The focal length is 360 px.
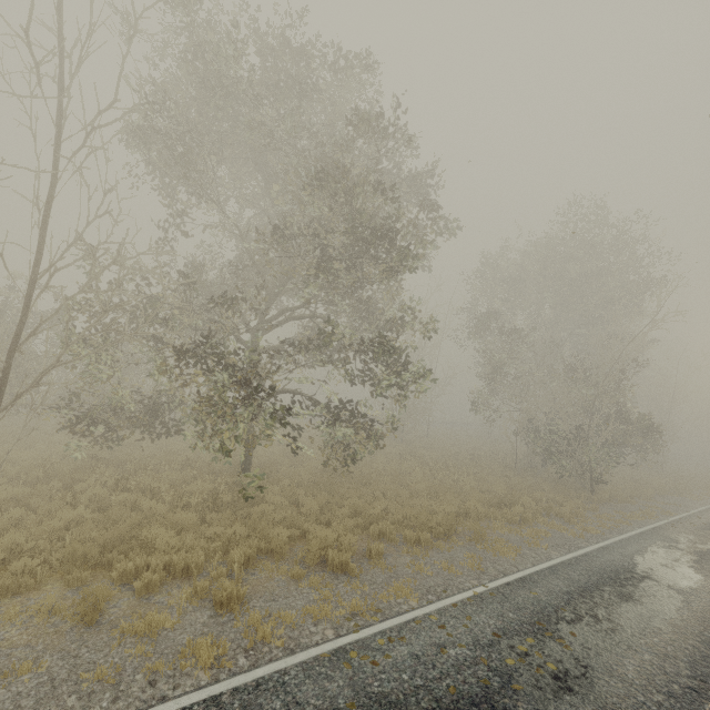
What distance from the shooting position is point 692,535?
44.2ft

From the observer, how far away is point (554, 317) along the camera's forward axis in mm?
22797

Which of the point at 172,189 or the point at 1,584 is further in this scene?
the point at 172,189

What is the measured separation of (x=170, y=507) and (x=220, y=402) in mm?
3791

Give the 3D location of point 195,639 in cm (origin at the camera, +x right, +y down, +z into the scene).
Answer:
(-245, 438, 547)

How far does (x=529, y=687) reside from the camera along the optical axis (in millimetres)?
5098

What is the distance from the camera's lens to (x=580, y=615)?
7129mm

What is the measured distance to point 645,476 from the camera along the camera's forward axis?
25.3 metres

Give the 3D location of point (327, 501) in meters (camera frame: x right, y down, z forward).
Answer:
(-0.99, 5.35, 12.91)

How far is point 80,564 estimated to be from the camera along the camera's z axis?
6902 mm

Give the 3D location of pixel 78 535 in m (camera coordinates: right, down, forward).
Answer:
(-6.19, 4.03, 7.94)

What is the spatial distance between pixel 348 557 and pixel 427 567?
2061 millimetres

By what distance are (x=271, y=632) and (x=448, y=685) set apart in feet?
9.17

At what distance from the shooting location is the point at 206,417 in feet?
29.8

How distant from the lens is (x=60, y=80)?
27.3 ft

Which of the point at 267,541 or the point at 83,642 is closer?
the point at 83,642

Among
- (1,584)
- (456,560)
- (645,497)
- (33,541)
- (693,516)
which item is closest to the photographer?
(1,584)

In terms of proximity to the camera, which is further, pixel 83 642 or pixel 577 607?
pixel 577 607

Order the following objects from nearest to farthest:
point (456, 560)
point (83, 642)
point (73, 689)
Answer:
1. point (73, 689)
2. point (83, 642)
3. point (456, 560)

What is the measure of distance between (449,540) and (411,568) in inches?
98.4

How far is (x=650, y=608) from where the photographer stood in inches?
302

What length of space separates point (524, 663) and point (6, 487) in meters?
13.2

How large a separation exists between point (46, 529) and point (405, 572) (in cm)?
800
